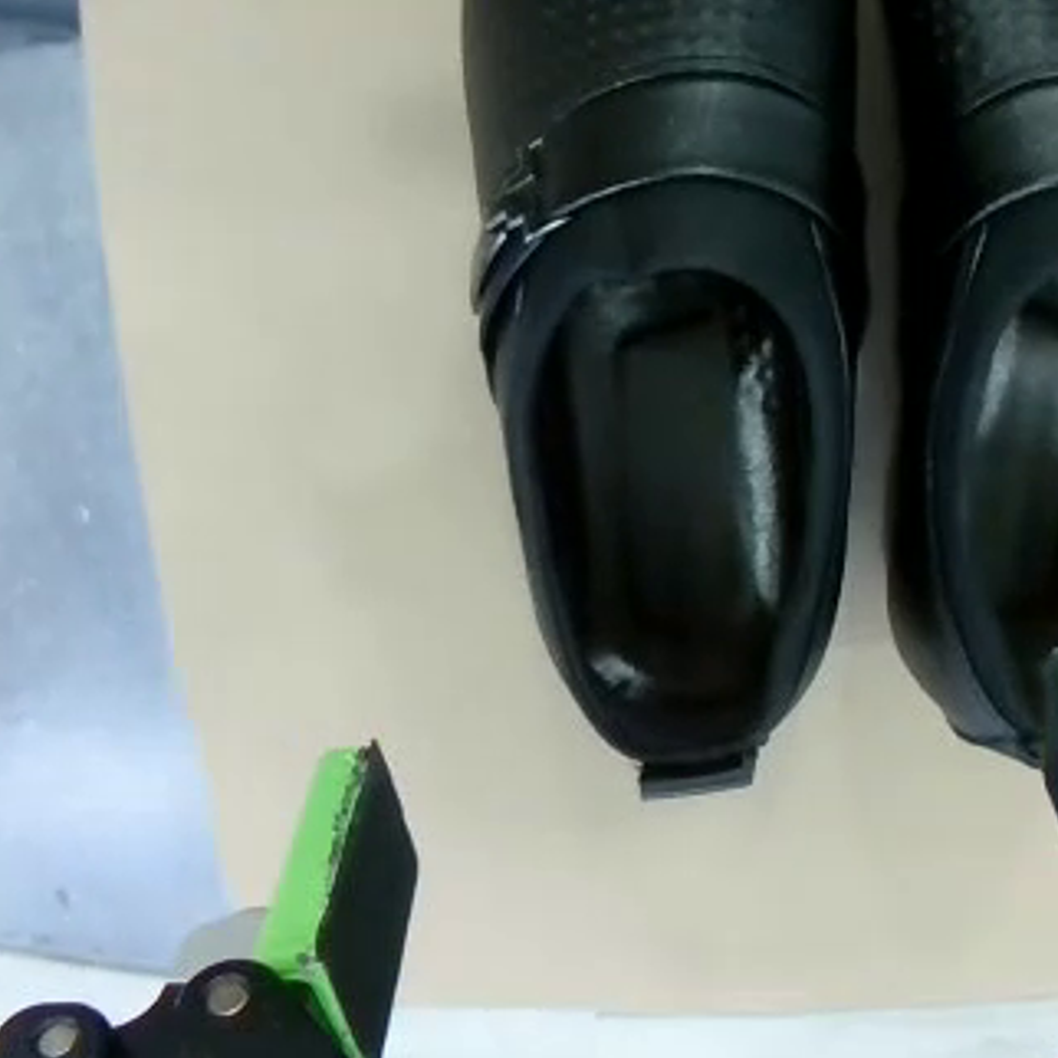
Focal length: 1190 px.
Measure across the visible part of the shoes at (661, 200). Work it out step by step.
Actual span ≈ 7.4 cm
Endpoints: (481, 206), (859, 195)
Span in pixels = √((859 - 481)² + (206 - 195)²) = 378 px
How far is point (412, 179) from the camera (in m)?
0.302
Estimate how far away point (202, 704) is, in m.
0.354
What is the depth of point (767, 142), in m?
0.203
